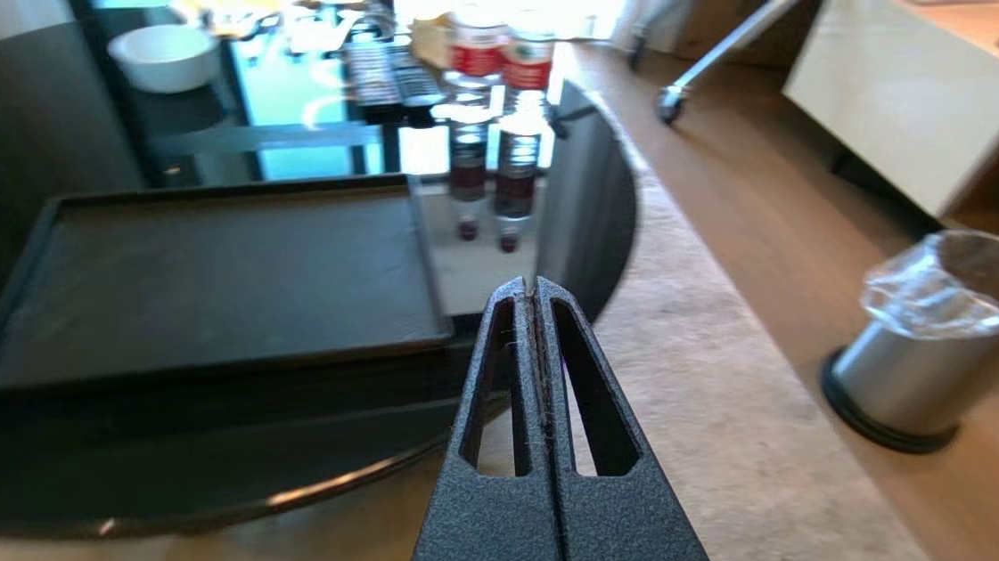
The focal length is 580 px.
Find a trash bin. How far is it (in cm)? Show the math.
Pixel: (956, 296)
Opposite edges: (876, 268), (991, 386)
Apparent size = √((991 − 876)² + (386 − 268)²) = 165 px
Actual size ≈ 24.1 cm
Distance from the camera = focal length × actual size ÷ apparent size = 580 × 24.1 ÷ 165 = 84.7 cm
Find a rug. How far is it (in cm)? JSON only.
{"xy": [818, 557], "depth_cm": 84.1}
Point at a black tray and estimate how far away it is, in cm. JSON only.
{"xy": [219, 279], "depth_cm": 52.6}
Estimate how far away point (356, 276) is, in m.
0.53
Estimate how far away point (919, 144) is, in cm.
129.7
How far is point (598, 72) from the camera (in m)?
1.92
